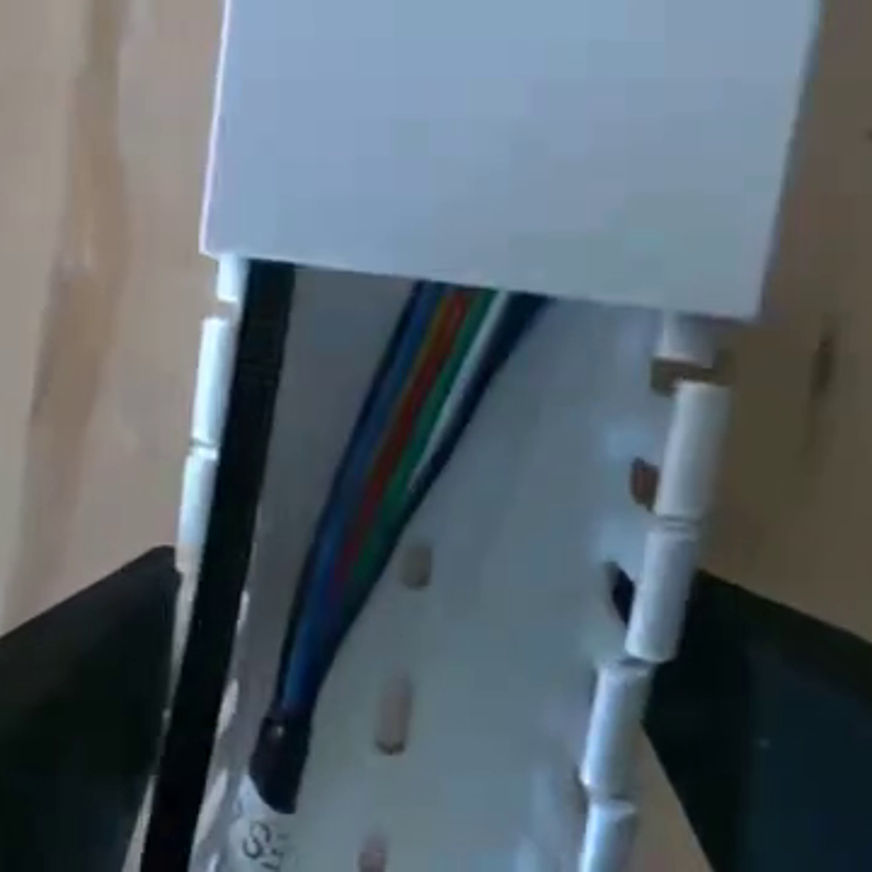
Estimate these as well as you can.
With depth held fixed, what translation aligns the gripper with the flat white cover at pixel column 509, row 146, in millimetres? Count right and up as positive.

7, 56

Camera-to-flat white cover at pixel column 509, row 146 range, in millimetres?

72

